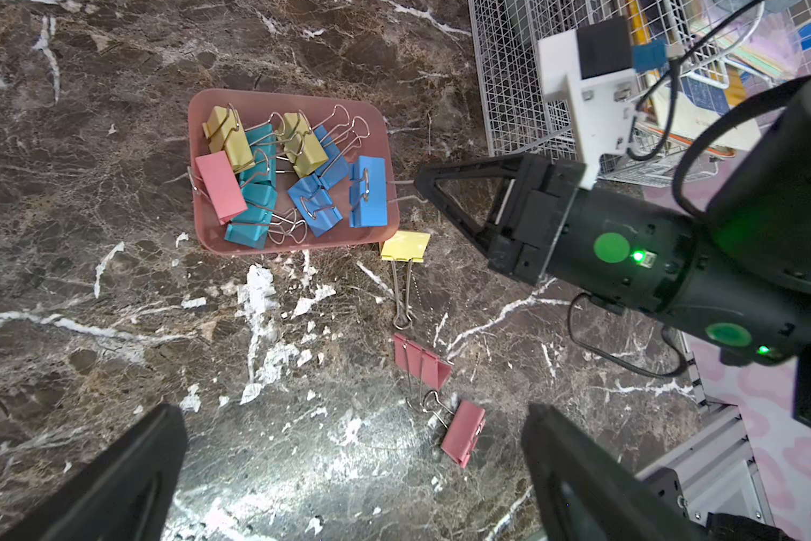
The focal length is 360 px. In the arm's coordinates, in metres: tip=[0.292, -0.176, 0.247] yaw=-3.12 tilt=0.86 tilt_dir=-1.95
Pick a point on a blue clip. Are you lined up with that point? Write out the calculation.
Blue clip: at (369, 190)
Going straight down, the gripper lands at: (238, 365)
Error right in the picture ≈ 0.094 m
Error up in the picture ≈ 0.140 m
Picture right, in the arm's axes = (cos(yaw), sin(yaw)) = (cos(-3.12), sin(-3.12)) = (-1.000, -0.022)
Picture up, in the arm's axes = (-sin(yaw), cos(yaw)) = (0.022, -1.000)
Move = error right · picture right + error up · picture up = 0.094 · (-1.000, -0.022) + 0.140 · (0.022, -1.000) = (-0.091, -0.142) m
Goal = tip + move = (0.292, -0.176) + (-0.091, -0.142) = (0.201, -0.318) m
Distance to move = √((-0.091)² + (-0.142)²) = 0.169 m
Lined up (within 0.02 m)? 0.169 ≥ 0.02, so no
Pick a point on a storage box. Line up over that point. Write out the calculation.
Storage box: at (290, 98)
Going straight down, the gripper lands at: (238, 365)
Error right in the picture ≈ 0.019 m
Error up in the picture ≈ 0.213 m
Picture right, in the arm's axes = (cos(yaw), sin(yaw)) = (cos(-3.12), sin(-3.12)) = (-1.000, -0.022)
Picture up, in the arm's axes = (-sin(yaw), cos(yaw)) = (0.022, -1.000)
Move = error right · picture right + error up · picture up = 0.019 · (-1.000, -0.022) + 0.213 · (0.022, -1.000) = (-0.014, -0.213) m
Goal = tip + move = (0.292, -0.176) + (-0.014, -0.213) = (0.278, -0.389) m
Distance to move = √((-0.014)² + (-0.213)²) = 0.213 m
Lined up before moving (within 0.02 m)? 0.213 ≥ 0.02, so no
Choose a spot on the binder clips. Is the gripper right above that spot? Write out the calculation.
Binder clips: at (236, 145)
Going straight down, the gripper lands at: (238, 365)
Error right in the picture ≈ -0.022 m
Error up in the picture ≈ 0.166 m
Picture right, in the arm's axes = (cos(yaw), sin(yaw)) = (cos(-3.12), sin(-3.12)) = (-1.000, -0.022)
Picture up, in the arm's axes = (-sin(yaw), cos(yaw)) = (0.022, -1.000)
Move = error right · picture right + error up · picture up = -0.022 · (-1.000, -0.022) + 0.166 · (0.022, -1.000) = (0.026, -0.166) m
Goal = tip + move = (0.292, -0.176) + (0.026, -0.166) = (0.318, -0.342) m
Distance to move = √(0.026² + (-0.166)²) = 0.168 m
Lined up (within 0.02 m)? 0.168 ≥ 0.02, so no
